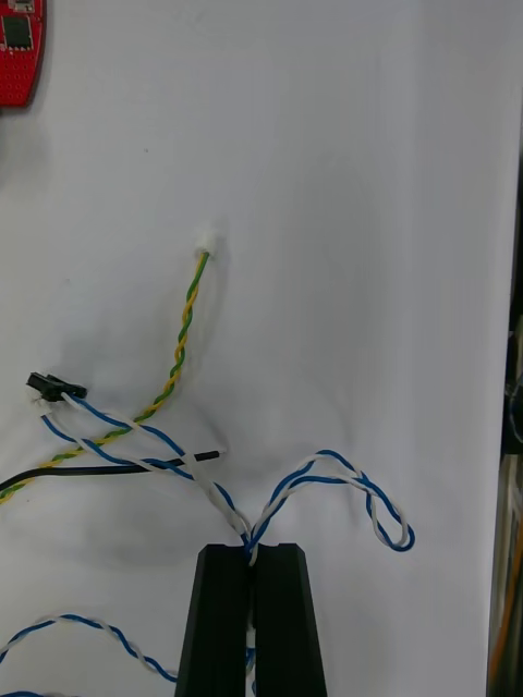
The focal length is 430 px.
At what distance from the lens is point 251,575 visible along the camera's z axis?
3.70 inches

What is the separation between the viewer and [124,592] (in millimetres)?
129

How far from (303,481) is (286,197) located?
2.96 inches

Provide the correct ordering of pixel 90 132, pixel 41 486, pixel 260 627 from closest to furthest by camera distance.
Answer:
pixel 260 627, pixel 90 132, pixel 41 486

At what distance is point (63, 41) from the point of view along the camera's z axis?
0.096m

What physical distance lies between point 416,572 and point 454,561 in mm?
11

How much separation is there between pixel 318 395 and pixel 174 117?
0.076 metres

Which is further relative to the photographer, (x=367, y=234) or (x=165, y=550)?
(x=165, y=550)

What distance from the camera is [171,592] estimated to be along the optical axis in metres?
0.129

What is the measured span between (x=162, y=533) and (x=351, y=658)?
72mm

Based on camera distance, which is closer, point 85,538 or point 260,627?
point 260,627

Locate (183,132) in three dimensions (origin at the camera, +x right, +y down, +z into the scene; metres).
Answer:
(-0.016, -0.050, 0.100)

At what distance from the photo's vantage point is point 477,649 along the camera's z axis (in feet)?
0.431

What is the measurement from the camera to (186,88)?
0.321 feet

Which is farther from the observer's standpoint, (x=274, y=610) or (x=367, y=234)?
(x=367, y=234)

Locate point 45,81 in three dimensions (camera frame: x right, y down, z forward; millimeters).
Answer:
(-48, -62, 98)

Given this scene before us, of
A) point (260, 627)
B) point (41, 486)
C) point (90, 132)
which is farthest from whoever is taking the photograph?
point (41, 486)

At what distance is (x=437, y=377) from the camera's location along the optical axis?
0.112m

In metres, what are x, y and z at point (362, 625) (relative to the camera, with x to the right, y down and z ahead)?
(0.034, 0.085, 0.130)

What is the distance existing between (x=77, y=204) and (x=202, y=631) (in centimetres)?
9.7

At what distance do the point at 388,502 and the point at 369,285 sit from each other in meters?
0.061

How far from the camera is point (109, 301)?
109mm

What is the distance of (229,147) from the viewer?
100 mm
